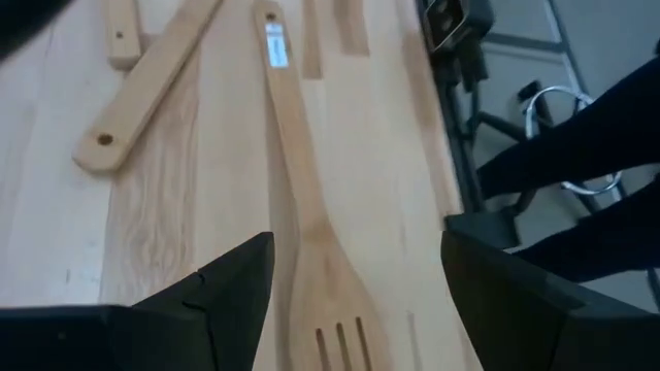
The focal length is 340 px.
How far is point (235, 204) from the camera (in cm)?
21.2
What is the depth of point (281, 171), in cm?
22.7
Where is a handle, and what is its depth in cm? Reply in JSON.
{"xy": [296, 143], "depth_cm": 23.5}
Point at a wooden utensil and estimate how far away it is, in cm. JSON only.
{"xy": [106, 143], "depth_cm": 19.9}
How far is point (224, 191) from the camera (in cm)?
21.3
